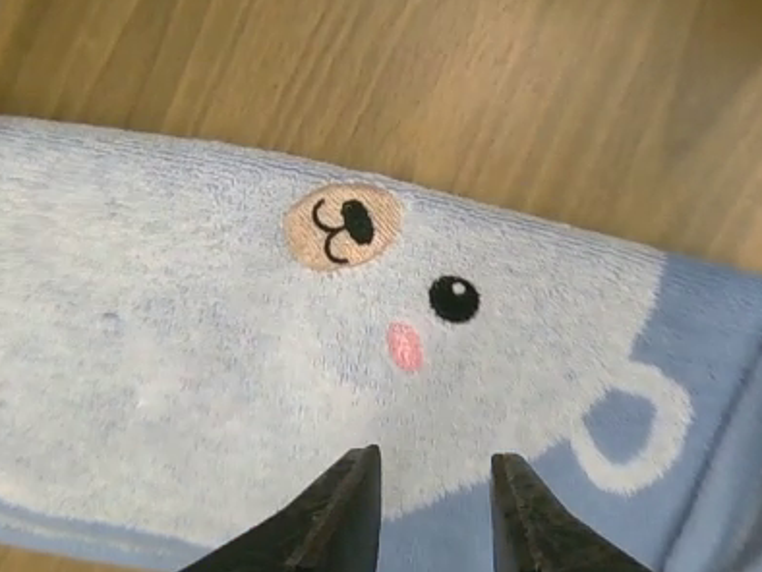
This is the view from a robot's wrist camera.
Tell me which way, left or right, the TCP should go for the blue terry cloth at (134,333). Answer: Easy: left.
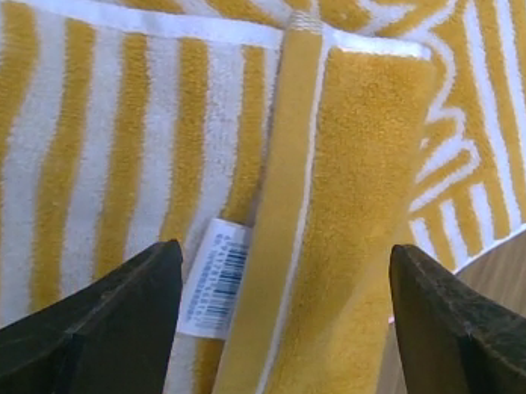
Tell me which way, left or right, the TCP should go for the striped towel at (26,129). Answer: Easy: left.
